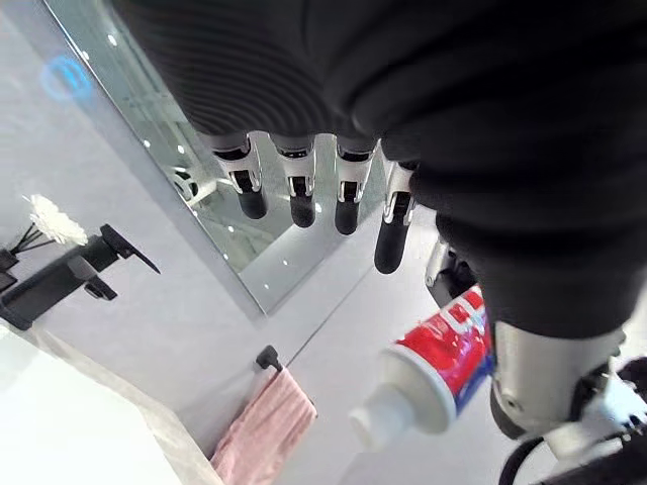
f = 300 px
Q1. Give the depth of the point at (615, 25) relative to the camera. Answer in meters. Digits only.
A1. 0.035

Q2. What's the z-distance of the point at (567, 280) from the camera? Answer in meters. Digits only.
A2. 0.074

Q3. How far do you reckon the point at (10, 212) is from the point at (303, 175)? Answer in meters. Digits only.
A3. 0.474

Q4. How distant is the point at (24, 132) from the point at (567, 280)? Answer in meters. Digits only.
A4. 0.576

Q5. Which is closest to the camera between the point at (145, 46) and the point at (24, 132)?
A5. point at (145, 46)

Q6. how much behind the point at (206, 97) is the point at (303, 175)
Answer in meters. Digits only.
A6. 0.084

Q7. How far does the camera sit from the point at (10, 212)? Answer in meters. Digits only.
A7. 0.395

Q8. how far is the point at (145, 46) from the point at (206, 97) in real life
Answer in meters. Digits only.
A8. 0.015

